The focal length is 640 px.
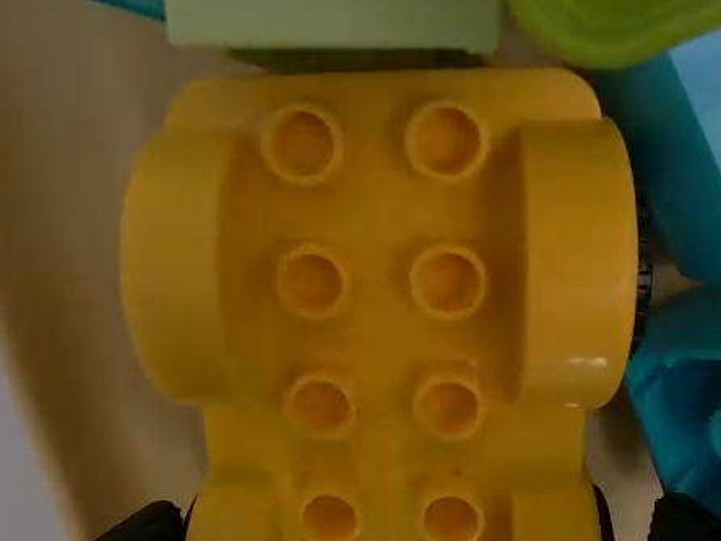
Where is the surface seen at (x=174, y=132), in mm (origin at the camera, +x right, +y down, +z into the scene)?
(-20, -15, 72)

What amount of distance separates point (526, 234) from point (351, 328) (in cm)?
2.3

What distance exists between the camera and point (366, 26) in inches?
2.47

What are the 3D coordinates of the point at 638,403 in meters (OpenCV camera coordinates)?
(0.040, 0.019, 0.086)

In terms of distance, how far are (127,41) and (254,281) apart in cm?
5.4

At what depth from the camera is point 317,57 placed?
70mm

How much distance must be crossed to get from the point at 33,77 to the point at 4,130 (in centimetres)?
1.1

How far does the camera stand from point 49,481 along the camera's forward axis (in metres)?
0.129

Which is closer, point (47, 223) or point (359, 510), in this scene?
point (359, 510)

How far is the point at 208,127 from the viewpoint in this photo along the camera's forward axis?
2.89 inches

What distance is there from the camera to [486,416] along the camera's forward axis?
73mm

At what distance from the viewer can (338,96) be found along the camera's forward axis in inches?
2.73

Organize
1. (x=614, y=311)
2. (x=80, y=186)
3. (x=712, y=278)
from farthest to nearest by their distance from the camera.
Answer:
(x=80, y=186) > (x=712, y=278) > (x=614, y=311)

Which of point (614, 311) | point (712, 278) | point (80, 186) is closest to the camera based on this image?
point (614, 311)

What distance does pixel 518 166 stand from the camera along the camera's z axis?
0.217 feet

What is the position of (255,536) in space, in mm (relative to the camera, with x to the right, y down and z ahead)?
(-13, 32, 77)

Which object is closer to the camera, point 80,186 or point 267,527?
point 267,527

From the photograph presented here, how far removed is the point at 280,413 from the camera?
77mm

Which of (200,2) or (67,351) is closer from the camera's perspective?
(200,2)

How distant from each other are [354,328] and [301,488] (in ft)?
0.075

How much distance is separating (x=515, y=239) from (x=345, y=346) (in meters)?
0.023

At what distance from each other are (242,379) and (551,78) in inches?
1.90

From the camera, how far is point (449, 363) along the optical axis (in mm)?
72
